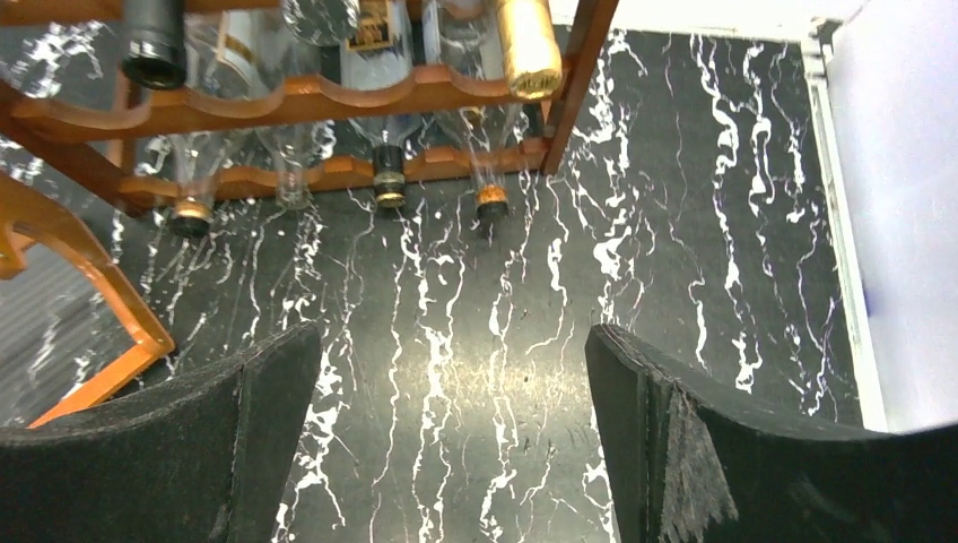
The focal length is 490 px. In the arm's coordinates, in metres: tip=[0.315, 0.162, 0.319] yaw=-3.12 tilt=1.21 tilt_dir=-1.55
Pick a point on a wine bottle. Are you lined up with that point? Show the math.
Wine bottle: at (314, 31)
Where the gripper would land if lowered straight down: (468, 408)
Gap right in the image ≈ -0.067 m
Gap up in the image ≈ 0.150 m
Image right, in the arm's axes = (cos(yaw), sin(yaw)) = (cos(-3.12), sin(-3.12)) = (-1.000, -0.022)
Image up, in the arm's axes = (-sin(yaw), cos(yaw)) = (0.022, -1.000)
Move = gap right * image right + gap up * image up = -0.067 * (-1.000, -0.022) + 0.150 * (0.022, -1.000) = (0.070, -0.149) m
Goal = tip + move = (0.315, 0.162) + (0.070, -0.149) = (0.385, 0.013) m
Distance to move = sqrt(0.070^2 + (-0.149)^2) = 0.165 m
Lined up (within 0.02 m)? 0.165 >= 0.02, so no
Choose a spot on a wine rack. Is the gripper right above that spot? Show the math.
Wine rack: at (54, 127)
Where the gripper would land if lowered straight down: (468, 408)
Gap right in the image ≈ -0.299 m
Gap up in the image ≈ 0.190 m
Image right, in the arm's axes = (cos(yaw), sin(yaw)) = (cos(-3.12), sin(-3.12)) = (-1.000, -0.022)
Image up, in the arm's axes = (-sin(yaw), cos(yaw)) = (0.022, -1.000)
Move = gap right * image right + gap up * image up = -0.299 * (-1.000, -0.022) + 0.190 * (0.022, -1.000) = (0.303, -0.183) m
Goal = tip + move = (0.315, 0.162) + (0.303, -0.183) = (0.618, -0.021) m
Distance to move = sqrt(0.303^2 + (-0.183)^2) = 0.354 m
Lined up (within 0.02 m)? 0.354 >= 0.02, so no
